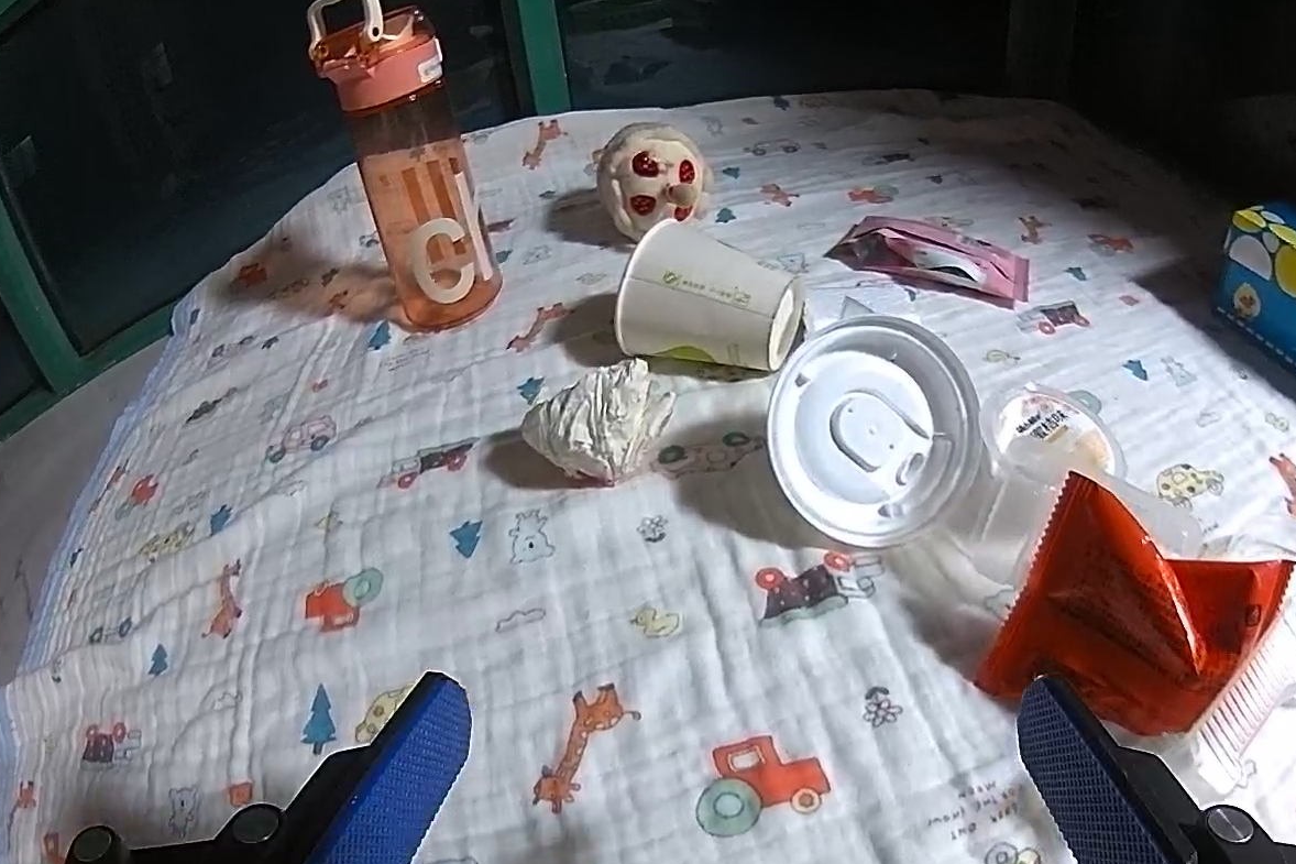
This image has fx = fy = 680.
In the image, to move the crumpled tissue to the pink wrapper at [934, 258], is the direction down or up?
up
Which horizontal direction in the frame leads the orange wrapper at [1127, 615] to the crumpled tissue?
left
If a person carried the orange wrapper at [1127, 615] to the pink wrapper at [934, 258], would they be moving it farther from the camera or closer to the camera?
farther
For the white cup lid, the stationary target, which direction must the orange wrapper at [1127, 615] be moved horizontally in the image?
left
Answer right or left: where is the pink wrapper at [934, 258] relative to the tipped paper cup in the photo?
right
If the orange wrapper at [1127, 615] stays put, which way does the printed white cloth at [632, 615] go to reach it, right or left?
right
To head to the crumpled tissue, should the orange wrapper at [1127, 615] move down or up in the image?
up
